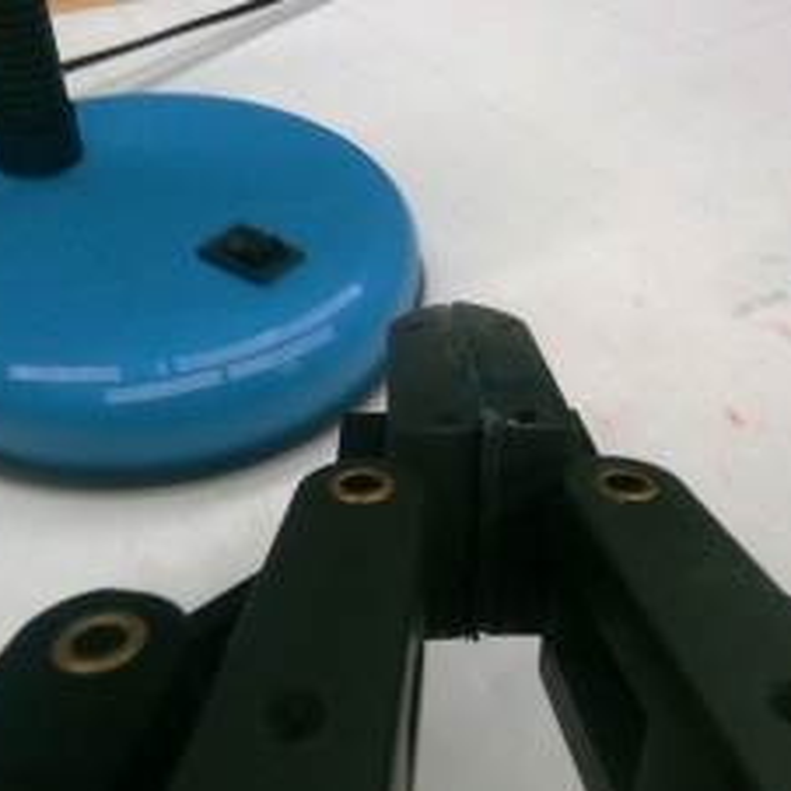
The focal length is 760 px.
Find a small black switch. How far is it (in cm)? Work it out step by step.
Position in the image: (250, 257)
Edge pixels: (214, 237), (288, 269)
Apparent size = sqrt((288 - 214)^2 + (269 - 237)^2) = 81 px
Real size ≈ 2.0 cm
Distance = focal length * real size / apparent size = 760 * 2.0 / 81 = 18.8 cm
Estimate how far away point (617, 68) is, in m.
0.334
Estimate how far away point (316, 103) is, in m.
0.289
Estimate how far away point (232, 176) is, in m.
0.206
